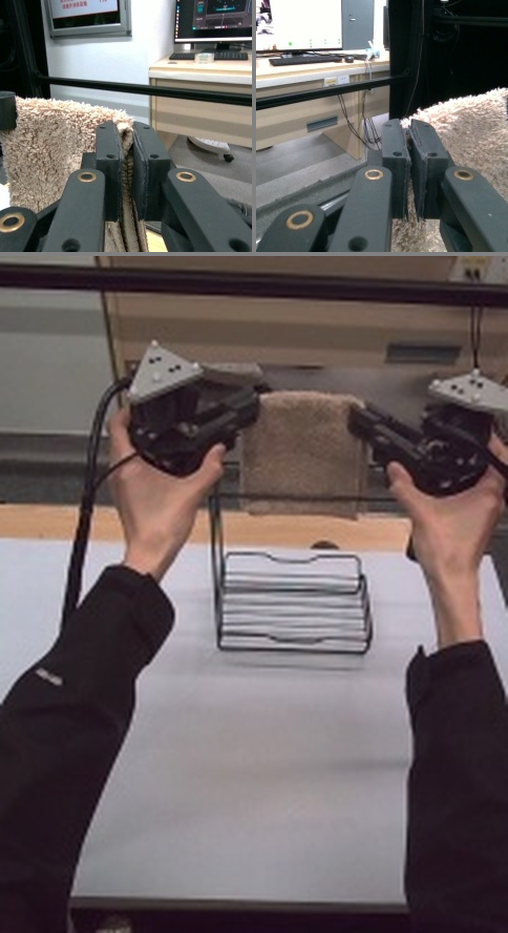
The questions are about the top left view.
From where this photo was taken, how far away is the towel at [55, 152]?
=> The towel at [55, 152] has a depth from the camera of 0.16 meters.
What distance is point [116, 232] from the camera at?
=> The estimated depth of point [116, 232] from the camera is 0.09 meters.
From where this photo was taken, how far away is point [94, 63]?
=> Seen from the camera, point [94, 63] lies at a depth of 1.50 meters.
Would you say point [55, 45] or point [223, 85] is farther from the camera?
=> Of point [55, 45] and point [223, 85], the one sitting further away is point [55, 45].
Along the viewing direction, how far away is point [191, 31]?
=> The depth of point [191, 31] is 1.57 meters.
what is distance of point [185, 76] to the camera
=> Relative to the camera, point [185, 76] sits at a depth of 1.25 meters.
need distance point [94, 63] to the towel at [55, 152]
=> The real-world distance between point [94, 63] and the towel at [55, 152] is approximately 1.42 meters.
